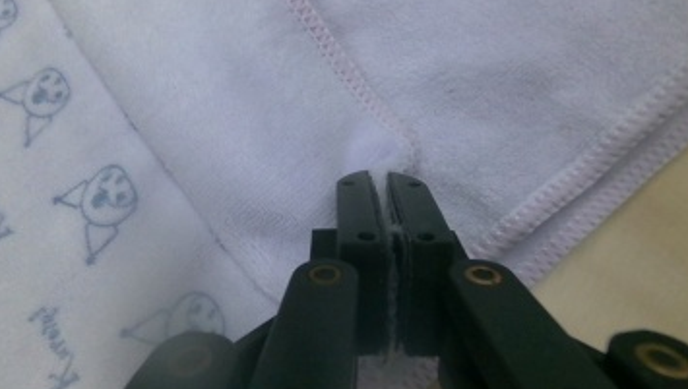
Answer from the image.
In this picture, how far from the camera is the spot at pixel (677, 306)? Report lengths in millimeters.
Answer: Close to 112 millimeters.
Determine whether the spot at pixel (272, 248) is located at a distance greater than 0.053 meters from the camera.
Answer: Yes.
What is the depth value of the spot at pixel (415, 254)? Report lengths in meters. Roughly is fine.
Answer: I'd say 0.08 meters.
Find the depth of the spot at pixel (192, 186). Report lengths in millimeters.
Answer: The spot at pixel (192, 186) sits about 128 millimeters away.
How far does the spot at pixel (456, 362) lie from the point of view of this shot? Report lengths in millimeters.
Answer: That's 72 millimeters.
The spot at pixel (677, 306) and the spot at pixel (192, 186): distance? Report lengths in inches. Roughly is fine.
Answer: Looks like 5 inches.
